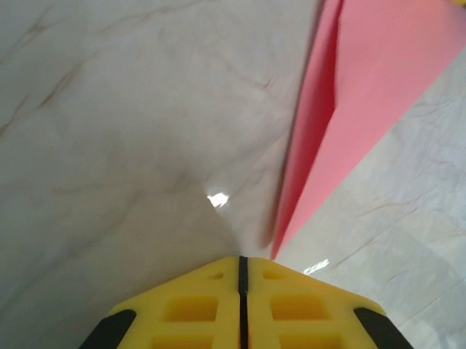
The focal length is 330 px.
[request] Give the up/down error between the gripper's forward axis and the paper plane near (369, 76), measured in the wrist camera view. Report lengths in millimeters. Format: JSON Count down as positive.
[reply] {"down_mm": -48}
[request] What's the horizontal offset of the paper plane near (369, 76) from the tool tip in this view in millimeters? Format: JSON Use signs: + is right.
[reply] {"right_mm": 42}
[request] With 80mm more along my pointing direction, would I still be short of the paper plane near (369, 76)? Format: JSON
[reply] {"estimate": false}
